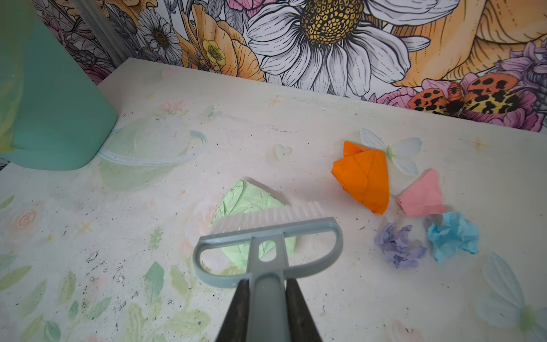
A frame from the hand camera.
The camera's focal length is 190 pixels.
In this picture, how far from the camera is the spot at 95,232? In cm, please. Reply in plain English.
The camera is separated from the spot at 95,232 by 31.9 cm.
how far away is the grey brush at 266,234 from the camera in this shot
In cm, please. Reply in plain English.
From the viewpoint of this photo, the grey brush at 266,234 is 11.9 cm away.
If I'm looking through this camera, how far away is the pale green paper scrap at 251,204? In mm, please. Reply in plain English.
Measured from the camera, the pale green paper scrap at 251,204 is 298 mm away.
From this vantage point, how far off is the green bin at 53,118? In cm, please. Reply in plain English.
Looking through the camera, the green bin at 53,118 is about 33.1 cm away.
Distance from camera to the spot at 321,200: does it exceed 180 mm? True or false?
true
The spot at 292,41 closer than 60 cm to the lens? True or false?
true
